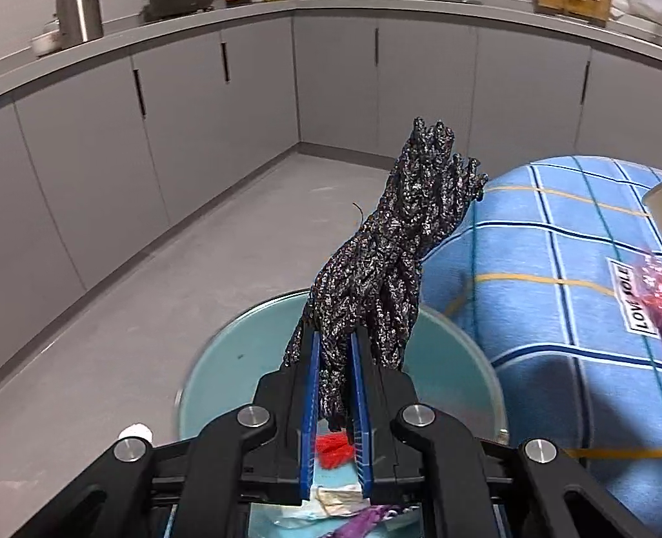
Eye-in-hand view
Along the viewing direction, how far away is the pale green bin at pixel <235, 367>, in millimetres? ~312 millimetres
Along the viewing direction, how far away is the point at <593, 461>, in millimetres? ~173 millimetres
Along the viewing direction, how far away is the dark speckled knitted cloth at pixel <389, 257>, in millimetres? ~130 millimetres
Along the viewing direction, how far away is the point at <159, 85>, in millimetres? ~1060 millimetres
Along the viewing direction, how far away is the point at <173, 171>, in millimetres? ~1256 millimetres
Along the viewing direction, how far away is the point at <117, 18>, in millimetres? ~1282 millimetres
